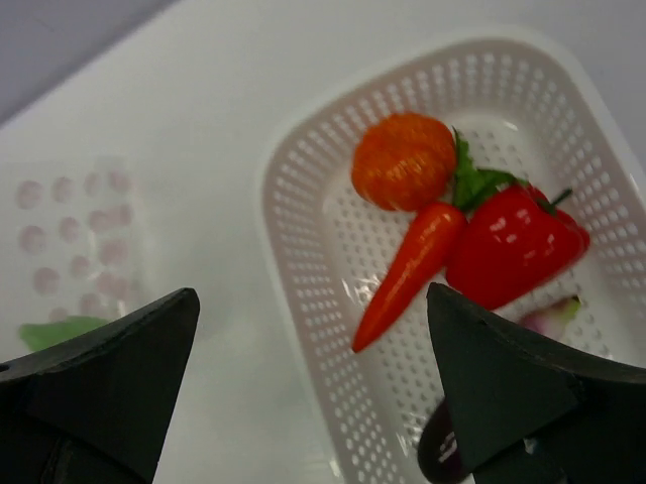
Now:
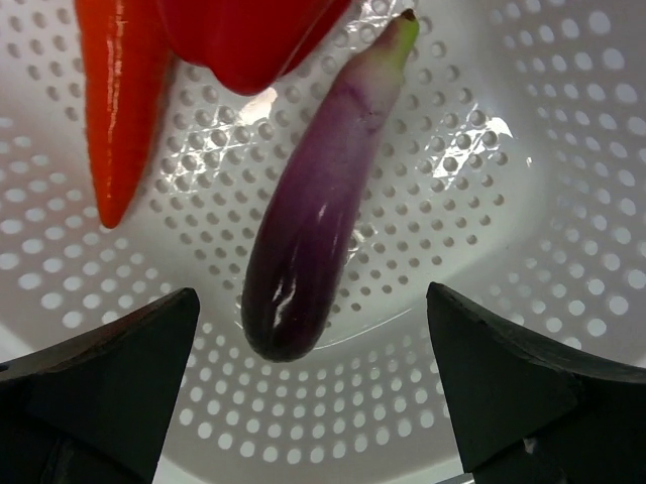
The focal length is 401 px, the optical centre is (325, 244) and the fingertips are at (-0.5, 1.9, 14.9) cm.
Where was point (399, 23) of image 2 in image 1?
[569, 300]
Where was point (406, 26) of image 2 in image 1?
[573, 303]
